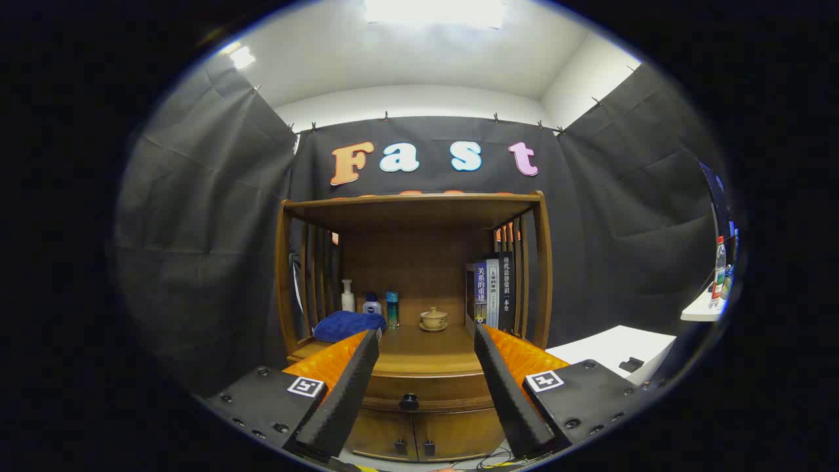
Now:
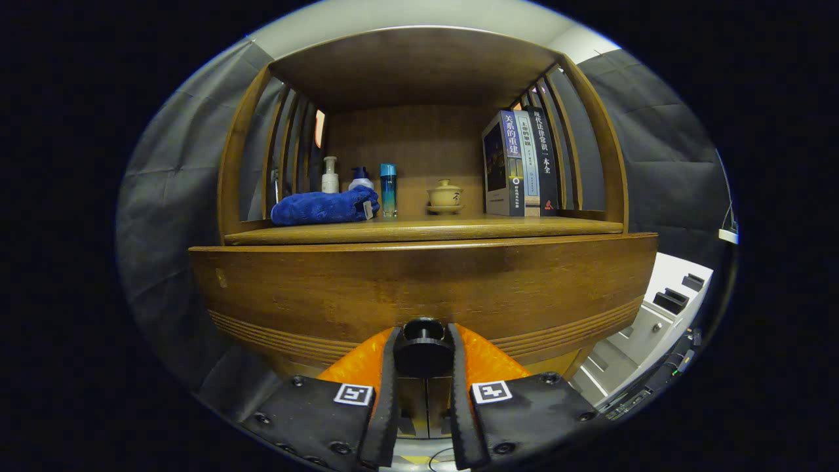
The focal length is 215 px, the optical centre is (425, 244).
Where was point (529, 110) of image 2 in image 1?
[500, 255]
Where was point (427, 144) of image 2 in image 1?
[422, 270]
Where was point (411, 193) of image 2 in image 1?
[410, 310]
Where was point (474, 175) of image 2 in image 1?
[459, 296]
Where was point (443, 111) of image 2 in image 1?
[436, 238]
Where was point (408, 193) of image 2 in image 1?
[407, 310]
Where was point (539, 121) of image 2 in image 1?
[507, 267]
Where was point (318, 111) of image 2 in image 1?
[333, 234]
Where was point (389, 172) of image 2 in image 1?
[393, 299]
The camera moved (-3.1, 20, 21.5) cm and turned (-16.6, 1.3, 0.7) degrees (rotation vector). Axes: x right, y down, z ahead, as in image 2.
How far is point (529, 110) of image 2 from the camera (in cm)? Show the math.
Same point in image 1: (500, 255)
Lens distortion: too large to triangulate
Estimated depth: about 32.5 cm
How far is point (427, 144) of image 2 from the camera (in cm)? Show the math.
Same point in image 1: (422, 270)
Lens distortion: too large to triangulate
Estimated depth: about 53.0 cm
